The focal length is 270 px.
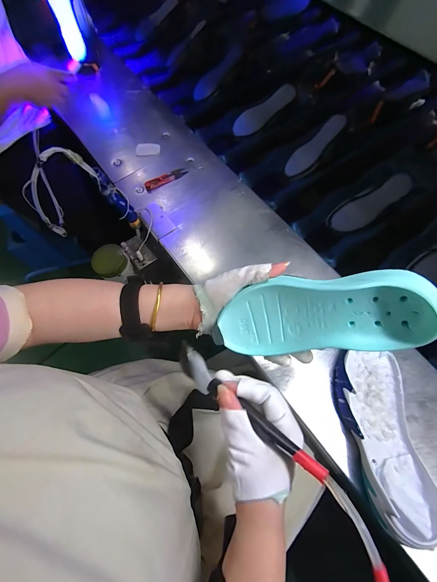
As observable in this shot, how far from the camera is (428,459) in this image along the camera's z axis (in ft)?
1.301

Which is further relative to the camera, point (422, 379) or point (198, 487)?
point (422, 379)

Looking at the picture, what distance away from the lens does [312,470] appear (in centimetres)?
21.0

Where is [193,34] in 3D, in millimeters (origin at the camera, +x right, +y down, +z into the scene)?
(-78, -800, 839)

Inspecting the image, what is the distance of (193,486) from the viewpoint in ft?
1.018

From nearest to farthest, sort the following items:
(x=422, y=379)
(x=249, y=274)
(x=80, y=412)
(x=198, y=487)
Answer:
(x=80, y=412) < (x=249, y=274) < (x=198, y=487) < (x=422, y=379)

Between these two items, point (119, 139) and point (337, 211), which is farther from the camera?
point (119, 139)

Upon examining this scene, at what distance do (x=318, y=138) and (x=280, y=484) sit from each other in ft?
2.340

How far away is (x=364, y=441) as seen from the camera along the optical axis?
389 mm

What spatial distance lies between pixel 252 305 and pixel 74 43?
82.1cm

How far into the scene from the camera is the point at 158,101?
2.280 ft

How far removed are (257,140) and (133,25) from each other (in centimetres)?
60.1

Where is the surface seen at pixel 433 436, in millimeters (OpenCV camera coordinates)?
(323, 219, 406)

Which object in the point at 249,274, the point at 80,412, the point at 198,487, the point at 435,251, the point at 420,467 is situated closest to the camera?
the point at 80,412

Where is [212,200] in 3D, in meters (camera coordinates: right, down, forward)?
(-0.013, -0.195, 0.581)

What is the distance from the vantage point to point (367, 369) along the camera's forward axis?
42.8 cm

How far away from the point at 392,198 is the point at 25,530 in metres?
0.728

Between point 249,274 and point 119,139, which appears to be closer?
point 249,274

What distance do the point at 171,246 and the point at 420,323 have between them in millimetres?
425

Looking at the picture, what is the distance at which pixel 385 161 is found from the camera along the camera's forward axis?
66.7 cm

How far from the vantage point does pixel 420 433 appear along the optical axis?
1.336 ft

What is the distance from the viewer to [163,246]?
0.545m

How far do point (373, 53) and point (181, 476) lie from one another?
128.4 centimetres
